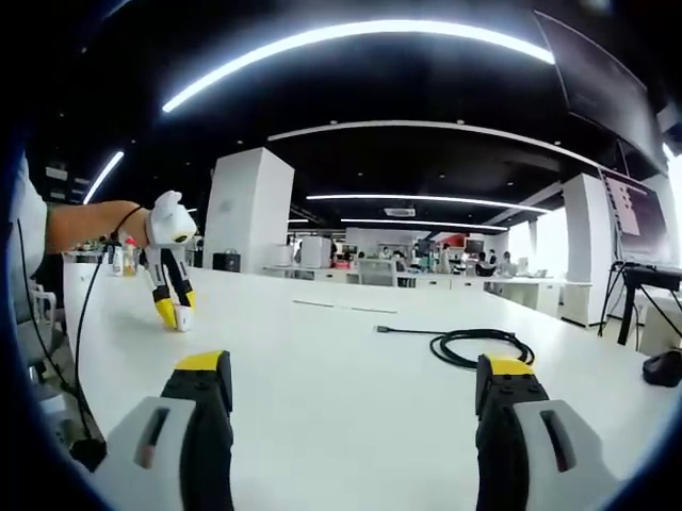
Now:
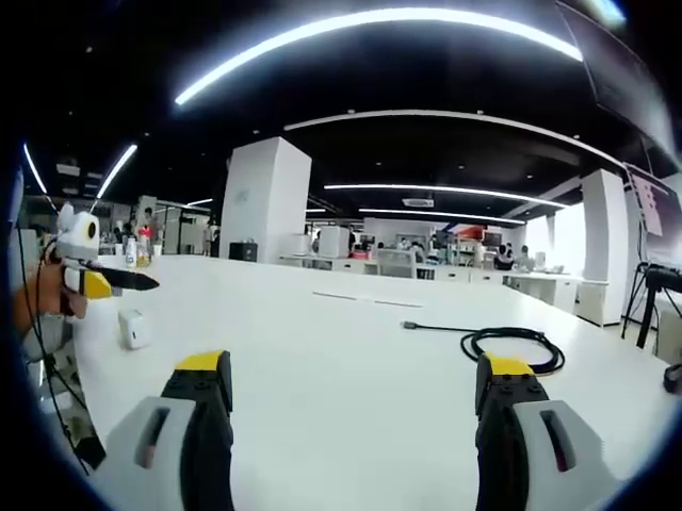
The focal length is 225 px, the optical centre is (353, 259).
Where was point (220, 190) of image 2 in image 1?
[203, 199]
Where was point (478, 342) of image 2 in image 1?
[448, 343]
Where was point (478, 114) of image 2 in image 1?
[459, 124]
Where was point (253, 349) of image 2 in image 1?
[240, 351]
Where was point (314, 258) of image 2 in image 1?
[297, 268]
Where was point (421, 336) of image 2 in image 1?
[395, 340]
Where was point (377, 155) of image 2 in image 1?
[359, 166]
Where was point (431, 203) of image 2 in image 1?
[412, 213]
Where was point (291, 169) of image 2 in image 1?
[274, 180]
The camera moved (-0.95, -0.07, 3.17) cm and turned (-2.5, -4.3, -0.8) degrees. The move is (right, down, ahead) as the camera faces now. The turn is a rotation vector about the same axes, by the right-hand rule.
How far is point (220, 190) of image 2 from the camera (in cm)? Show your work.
Same point in image 1: (203, 199)
Lens distortion: too large to triangulate
Depth by eye ≈ 333.5 cm
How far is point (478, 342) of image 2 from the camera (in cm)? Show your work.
Same point in image 1: (448, 343)
Lens distortion: too large to triangulate
Depth by eye ≈ 28.7 cm
